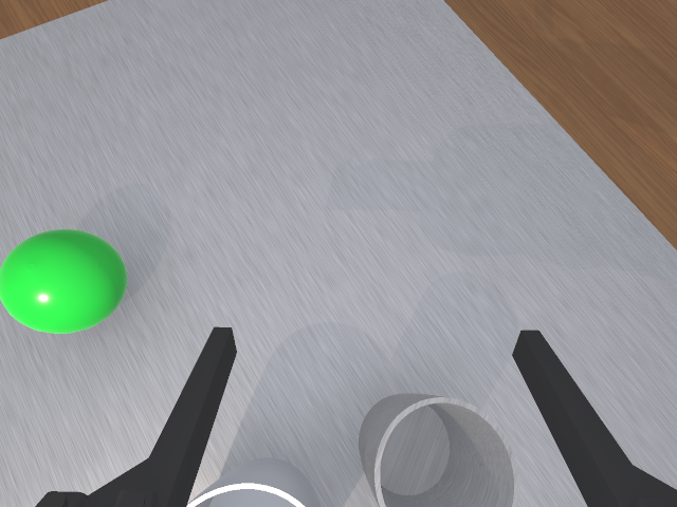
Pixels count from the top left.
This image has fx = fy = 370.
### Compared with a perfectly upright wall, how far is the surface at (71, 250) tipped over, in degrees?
About 54°

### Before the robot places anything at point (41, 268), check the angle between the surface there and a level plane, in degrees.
About 9°

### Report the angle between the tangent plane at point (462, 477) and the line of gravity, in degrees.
About 2°

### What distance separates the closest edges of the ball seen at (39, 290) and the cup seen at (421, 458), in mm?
About 141mm

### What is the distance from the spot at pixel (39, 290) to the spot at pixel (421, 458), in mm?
About 202mm

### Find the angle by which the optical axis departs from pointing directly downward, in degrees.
About 18°

